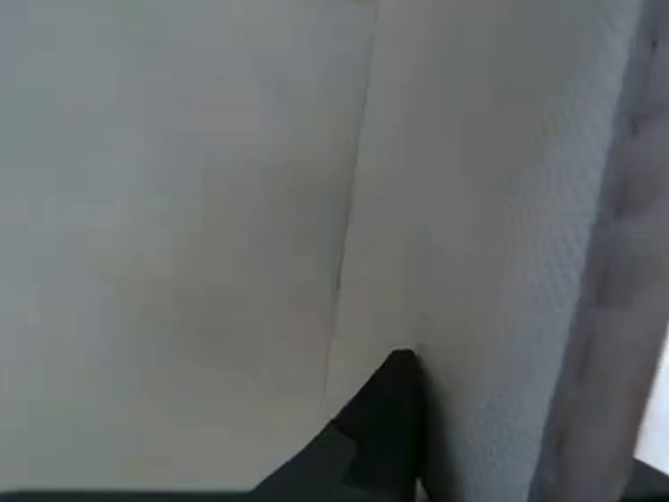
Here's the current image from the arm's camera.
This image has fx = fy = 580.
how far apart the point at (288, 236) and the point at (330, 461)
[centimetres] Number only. 20.7
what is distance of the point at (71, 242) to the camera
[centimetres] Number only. 24.5
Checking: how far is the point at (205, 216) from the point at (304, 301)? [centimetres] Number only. 5.7
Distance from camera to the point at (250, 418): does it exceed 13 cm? yep
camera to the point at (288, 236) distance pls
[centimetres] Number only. 26.5
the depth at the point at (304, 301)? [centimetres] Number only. 26.6
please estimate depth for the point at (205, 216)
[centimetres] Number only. 25.7
